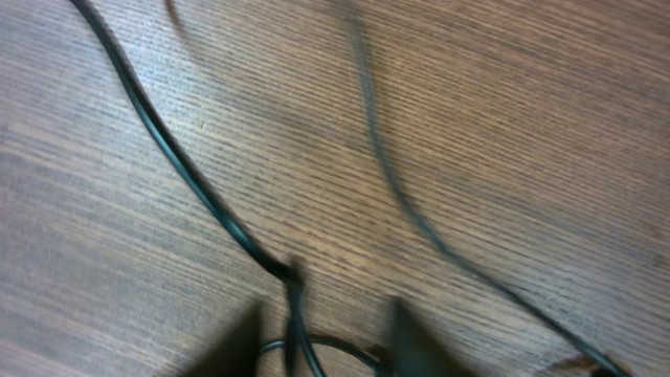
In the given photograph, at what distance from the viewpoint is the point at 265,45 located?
145mm

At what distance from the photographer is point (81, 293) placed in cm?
14.7

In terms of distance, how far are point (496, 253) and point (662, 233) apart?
6.8 centimetres

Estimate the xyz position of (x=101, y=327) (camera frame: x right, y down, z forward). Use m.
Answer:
(-0.101, 0.061, 0.147)

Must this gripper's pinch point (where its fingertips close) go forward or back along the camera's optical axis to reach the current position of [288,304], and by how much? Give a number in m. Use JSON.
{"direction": "forward", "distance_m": 0.049}

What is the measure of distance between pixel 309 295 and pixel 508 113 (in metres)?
0.11

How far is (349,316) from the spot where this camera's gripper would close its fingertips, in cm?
5.2

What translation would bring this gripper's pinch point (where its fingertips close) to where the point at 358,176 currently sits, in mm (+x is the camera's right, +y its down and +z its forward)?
(11, -39, 49)

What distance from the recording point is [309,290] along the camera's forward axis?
0.14 meters

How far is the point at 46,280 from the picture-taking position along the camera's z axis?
14.8 centimetres

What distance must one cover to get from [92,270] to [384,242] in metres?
0.13

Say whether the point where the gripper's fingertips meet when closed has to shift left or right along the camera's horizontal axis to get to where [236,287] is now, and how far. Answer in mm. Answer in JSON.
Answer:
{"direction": "left", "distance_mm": 41}

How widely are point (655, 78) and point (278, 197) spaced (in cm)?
16.4

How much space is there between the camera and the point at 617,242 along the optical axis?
0.14 metres

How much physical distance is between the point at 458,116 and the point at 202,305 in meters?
0.14

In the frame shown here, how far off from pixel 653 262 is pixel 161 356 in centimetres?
21.1

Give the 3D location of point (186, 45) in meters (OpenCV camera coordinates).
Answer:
(-0.063, -0.062, 0.147)

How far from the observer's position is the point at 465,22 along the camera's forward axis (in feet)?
0.47

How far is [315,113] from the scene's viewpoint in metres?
0.14

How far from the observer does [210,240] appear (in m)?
0.14

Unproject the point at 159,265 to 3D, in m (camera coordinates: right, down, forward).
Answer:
(-0.074, 0.034, 0.146)

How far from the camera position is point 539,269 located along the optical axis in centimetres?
14.0
